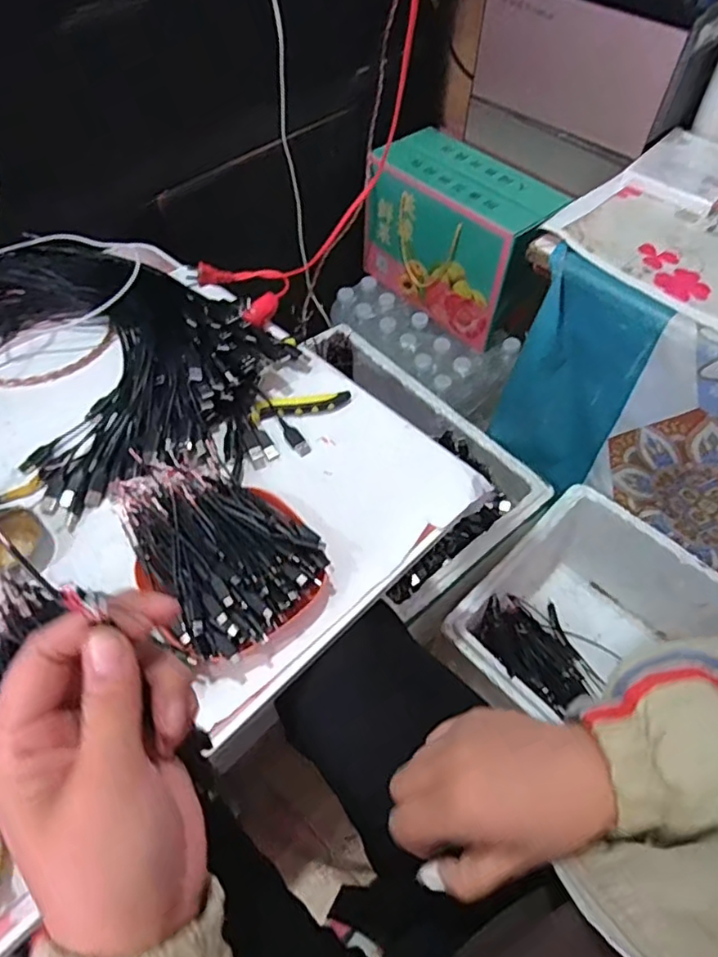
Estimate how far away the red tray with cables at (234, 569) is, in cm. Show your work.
Edges: (133, 450), (238, 654)
Actual size ~ 19.1 cm
Size in the image = sqrt((238 - 133)**2 + (654 - 450)**2) = 229 px
Focal length ~ 600 px
Distance = focal length * actual size / size in the image = 600 * 19.1 / 229 = 50.0 cm
